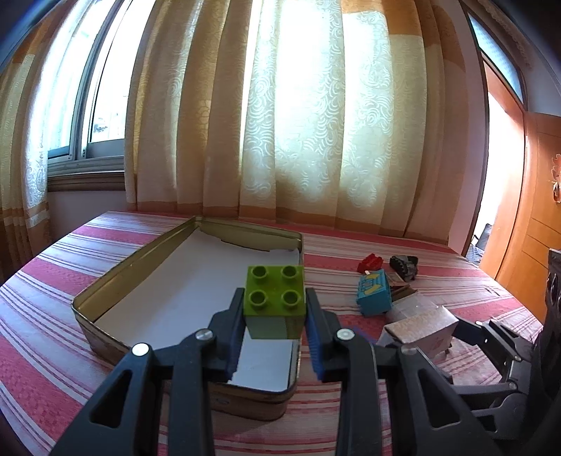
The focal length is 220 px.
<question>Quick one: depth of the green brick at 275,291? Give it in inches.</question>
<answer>4.1 in</answer>
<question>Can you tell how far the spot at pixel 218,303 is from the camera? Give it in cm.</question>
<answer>23.3 cm</answer>
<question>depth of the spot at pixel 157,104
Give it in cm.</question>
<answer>37.9 cm</answer>
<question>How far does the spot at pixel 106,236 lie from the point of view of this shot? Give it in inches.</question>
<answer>13.4 in</answer>
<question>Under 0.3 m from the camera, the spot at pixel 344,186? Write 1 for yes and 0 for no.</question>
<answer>0</answer>
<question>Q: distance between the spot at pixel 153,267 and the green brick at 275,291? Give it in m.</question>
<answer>0.226 m</answer>
